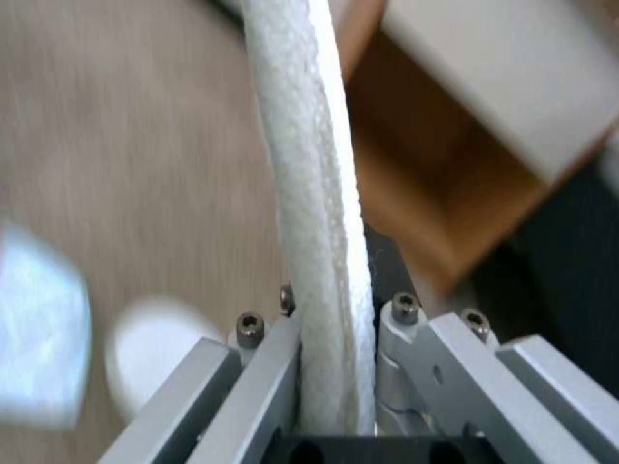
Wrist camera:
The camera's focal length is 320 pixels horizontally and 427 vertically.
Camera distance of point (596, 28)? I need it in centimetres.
41.2 cm
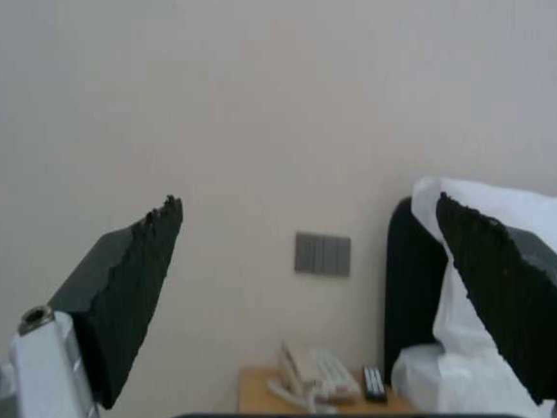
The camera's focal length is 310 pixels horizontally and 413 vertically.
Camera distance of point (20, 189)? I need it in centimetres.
85.1 cm
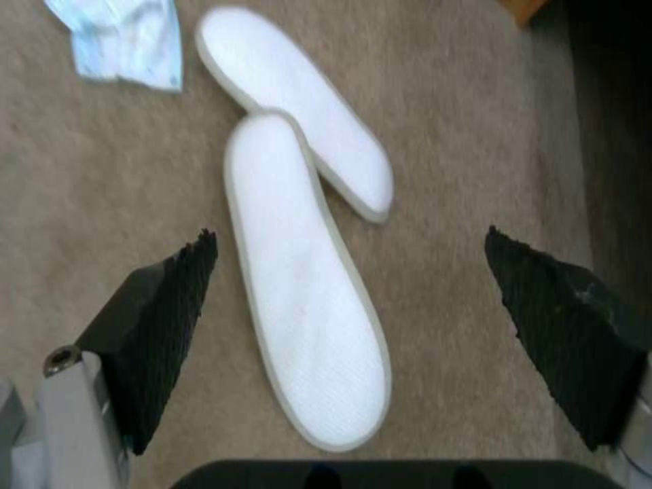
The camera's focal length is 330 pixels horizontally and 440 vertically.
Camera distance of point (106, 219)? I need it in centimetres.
28.9 cm
